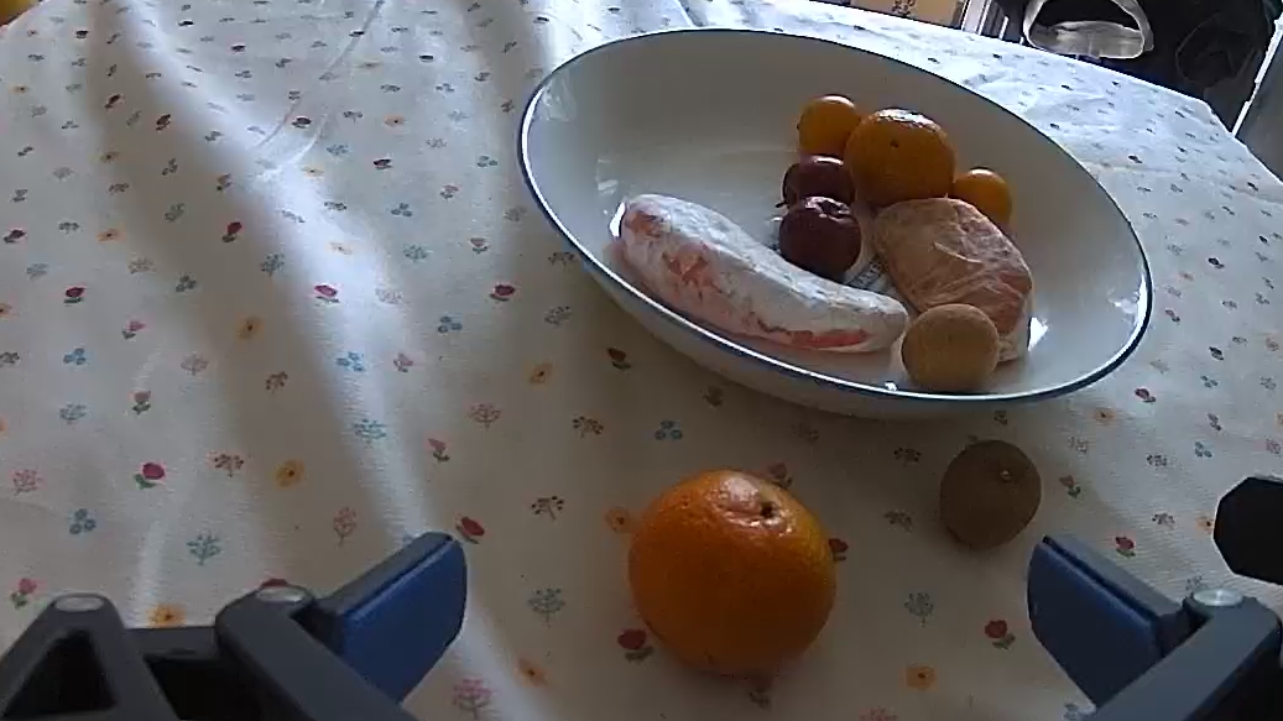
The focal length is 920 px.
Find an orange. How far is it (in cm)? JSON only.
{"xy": [729, 558], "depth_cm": 17.3}
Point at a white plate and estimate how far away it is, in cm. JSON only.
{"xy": [694, 116], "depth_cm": 33.6}
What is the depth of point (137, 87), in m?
0.295
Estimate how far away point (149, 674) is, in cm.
6.9
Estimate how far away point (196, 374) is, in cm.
21.2
